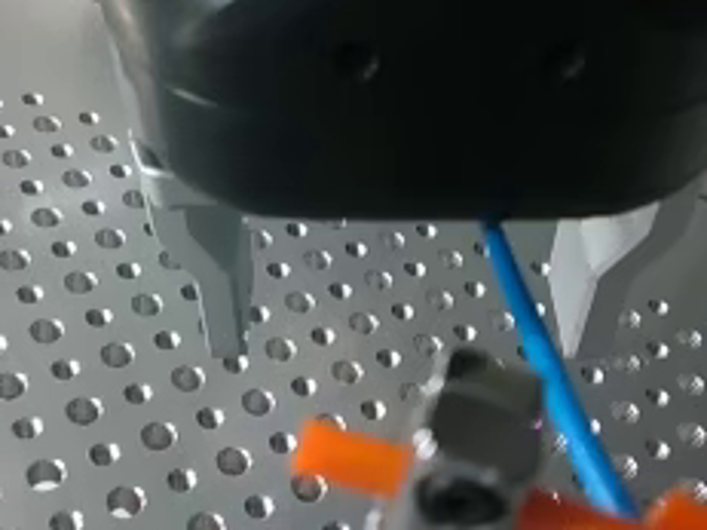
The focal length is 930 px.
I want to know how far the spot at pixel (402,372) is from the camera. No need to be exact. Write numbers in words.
Twenty-six centimetres.

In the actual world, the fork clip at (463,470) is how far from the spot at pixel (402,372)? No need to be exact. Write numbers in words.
Twenty-two centimetres.

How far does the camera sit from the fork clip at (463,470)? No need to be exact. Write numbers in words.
Four centimetres.

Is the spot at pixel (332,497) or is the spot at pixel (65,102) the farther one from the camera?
The spot at pixel (65,102).

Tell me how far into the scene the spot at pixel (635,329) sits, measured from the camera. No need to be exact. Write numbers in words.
Thirty centimetres.

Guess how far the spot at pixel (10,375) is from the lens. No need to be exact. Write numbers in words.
Twenty-four centimetres.

